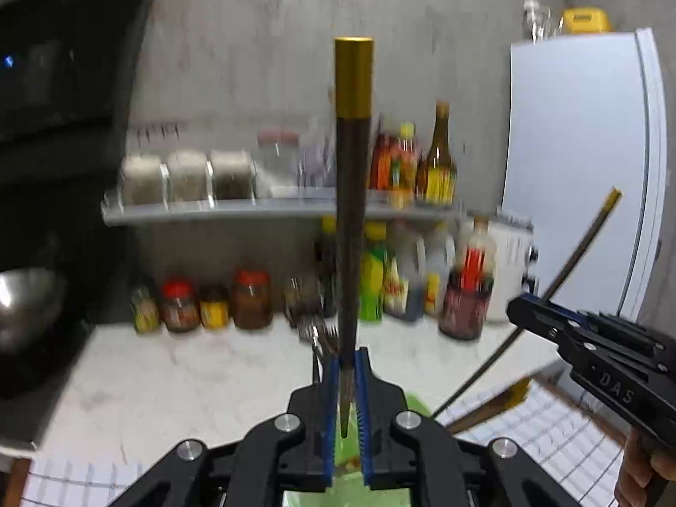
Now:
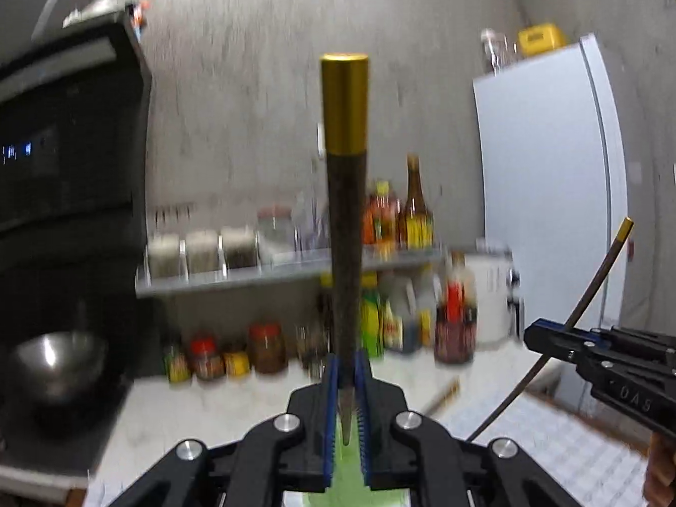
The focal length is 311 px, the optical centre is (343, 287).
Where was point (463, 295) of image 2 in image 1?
[481, 265]
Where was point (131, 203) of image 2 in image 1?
[111, 118]
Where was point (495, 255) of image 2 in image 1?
[517, 227]
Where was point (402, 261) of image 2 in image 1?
[416, 213]
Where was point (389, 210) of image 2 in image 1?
[410, 156]
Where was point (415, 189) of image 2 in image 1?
[441, 138]
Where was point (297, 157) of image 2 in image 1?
[312, 84]
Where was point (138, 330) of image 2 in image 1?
[105, 268]
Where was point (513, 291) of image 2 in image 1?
[529, 268]
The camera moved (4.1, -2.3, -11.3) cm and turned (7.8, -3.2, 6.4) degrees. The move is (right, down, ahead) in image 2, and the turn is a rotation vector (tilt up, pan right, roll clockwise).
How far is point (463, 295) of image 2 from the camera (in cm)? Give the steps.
Match in image 1: (481, 265)
Lens distortion: too large to triangulate
Depth by eye ≈ 74.7 cm
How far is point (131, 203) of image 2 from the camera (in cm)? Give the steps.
Match in image 1: (111, 118)
Lens distortion: too large to triangulate
Depth by eye ≈ 60.2 cm
